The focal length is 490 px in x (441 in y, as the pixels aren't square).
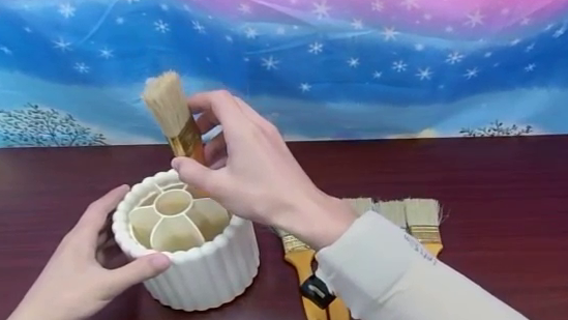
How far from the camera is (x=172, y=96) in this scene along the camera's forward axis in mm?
382

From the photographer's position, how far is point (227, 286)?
18.77 inches

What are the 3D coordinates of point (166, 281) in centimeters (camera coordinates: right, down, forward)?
(-11.0, 12.8, 45.6)

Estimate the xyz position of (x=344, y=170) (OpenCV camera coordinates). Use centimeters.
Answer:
(8.1, 1.6, 64.4)

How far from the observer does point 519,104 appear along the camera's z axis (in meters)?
0.641

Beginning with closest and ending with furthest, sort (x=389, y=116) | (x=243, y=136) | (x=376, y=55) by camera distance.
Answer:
(x=243, y=136) → (x=376, y=55) → (x=389, y=116)

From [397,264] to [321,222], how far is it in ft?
0.213

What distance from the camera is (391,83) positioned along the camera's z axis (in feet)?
1.874

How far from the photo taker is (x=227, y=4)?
496mm

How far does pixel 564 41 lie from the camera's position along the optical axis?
0.562m

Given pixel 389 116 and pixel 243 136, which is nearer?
pixel 243 136

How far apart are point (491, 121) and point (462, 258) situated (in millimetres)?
248

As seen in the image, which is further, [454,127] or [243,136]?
[454,127]

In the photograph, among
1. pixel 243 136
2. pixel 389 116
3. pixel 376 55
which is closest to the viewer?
pixel 243 136

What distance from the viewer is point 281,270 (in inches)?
20.43

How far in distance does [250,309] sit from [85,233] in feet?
0.597

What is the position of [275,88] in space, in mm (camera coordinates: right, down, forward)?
(-9, -93, 584)

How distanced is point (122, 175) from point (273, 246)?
0.968 feet

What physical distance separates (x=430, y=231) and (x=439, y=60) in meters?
0.212

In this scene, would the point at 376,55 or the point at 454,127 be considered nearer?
the point at 376,55

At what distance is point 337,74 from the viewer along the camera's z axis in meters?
0.569

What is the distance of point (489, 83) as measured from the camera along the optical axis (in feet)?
1.948

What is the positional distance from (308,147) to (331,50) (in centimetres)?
19.0
